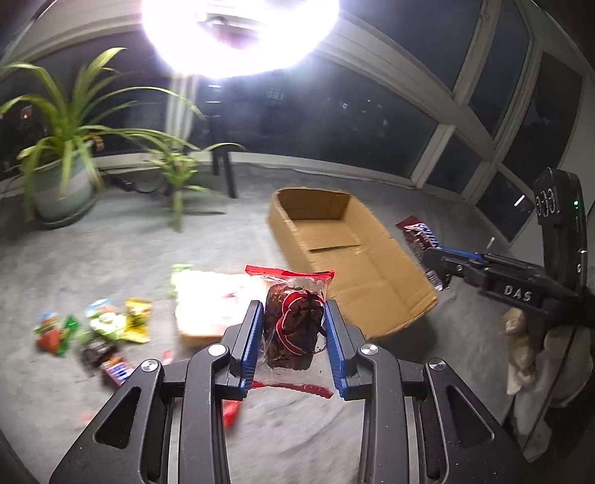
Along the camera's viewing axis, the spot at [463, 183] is 1083 mm out.
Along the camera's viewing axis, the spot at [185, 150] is 304 mm out.
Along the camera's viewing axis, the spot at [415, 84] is 457 mm out.
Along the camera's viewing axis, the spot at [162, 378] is 61 mm out.
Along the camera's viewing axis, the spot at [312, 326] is 109 mm out.
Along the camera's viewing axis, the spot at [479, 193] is 1089 mm out.
